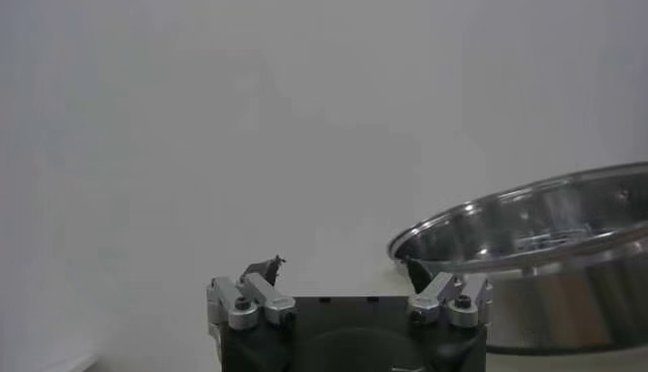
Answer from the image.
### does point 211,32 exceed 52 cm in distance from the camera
yes

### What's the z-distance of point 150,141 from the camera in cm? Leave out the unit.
66.5

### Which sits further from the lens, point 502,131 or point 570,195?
point 502,131

